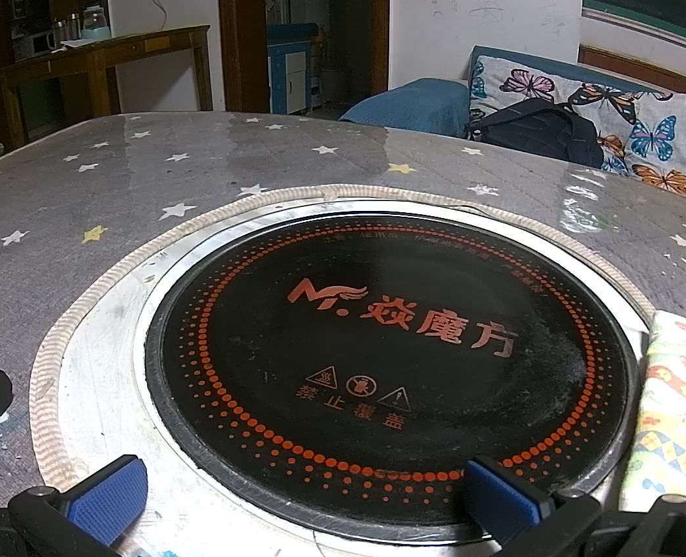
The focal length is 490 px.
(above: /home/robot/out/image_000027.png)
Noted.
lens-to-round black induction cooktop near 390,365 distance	8in
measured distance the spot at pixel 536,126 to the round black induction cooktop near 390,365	54in
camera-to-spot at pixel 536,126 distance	53in
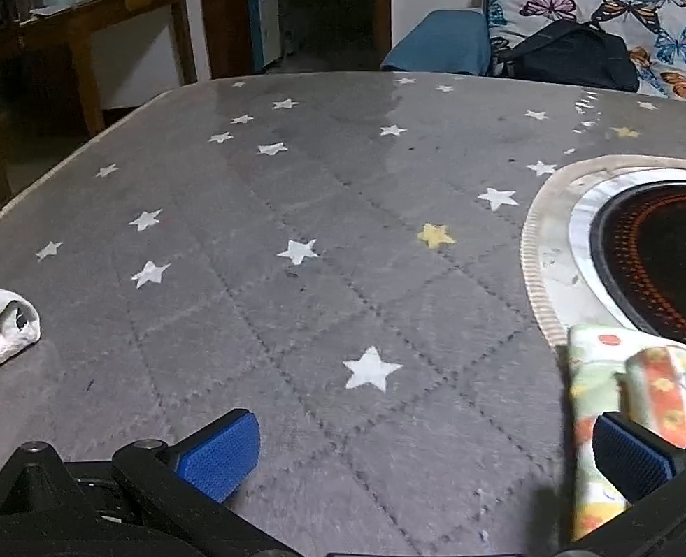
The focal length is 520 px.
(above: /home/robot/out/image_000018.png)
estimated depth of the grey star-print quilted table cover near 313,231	12in
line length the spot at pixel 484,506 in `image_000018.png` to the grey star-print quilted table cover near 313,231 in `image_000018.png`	7in
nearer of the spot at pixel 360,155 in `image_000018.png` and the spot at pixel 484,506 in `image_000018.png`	The spot at pixel 484,506 in `image_000018.png`
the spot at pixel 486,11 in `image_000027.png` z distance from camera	65in
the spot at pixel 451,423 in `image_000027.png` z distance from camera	7in
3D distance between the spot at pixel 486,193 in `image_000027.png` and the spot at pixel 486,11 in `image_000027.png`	67in
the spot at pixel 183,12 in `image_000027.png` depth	86in
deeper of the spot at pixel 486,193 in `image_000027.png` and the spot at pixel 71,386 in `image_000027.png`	The spot at pixel 486,193 in `image_000027.png`
